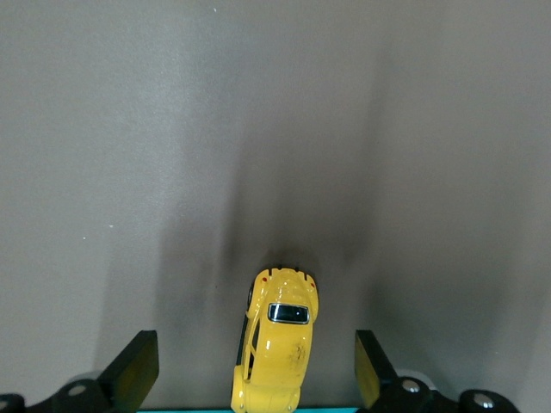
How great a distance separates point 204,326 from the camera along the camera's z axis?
22.7 centimetres

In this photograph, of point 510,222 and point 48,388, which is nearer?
point 48,388

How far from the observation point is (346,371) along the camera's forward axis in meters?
0.251

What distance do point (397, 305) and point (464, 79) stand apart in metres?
0.167

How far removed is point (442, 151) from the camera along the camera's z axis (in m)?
0.233

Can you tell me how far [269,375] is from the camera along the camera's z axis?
7.90 inches

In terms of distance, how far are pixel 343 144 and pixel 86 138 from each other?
159 millimetres

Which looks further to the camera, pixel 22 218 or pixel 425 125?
pixel 425 125

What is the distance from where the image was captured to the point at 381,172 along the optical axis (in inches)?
9.01

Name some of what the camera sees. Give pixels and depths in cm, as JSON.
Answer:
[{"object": "yellow beetle car", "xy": [275, 353], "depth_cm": 19.7}]

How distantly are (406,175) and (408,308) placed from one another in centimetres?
10.0

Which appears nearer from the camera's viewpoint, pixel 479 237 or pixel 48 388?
pixel 48 388

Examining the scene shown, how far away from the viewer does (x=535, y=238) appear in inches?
10.15

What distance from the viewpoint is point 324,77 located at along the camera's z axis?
0.212 m

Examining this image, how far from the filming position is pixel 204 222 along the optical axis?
0.216 m

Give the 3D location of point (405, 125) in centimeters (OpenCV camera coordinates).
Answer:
(8.6, -5.8, 22.6)

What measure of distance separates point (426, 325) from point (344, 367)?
0.233 feet

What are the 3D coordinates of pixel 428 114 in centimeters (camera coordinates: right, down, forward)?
(10.3, -6.6, 22.7)
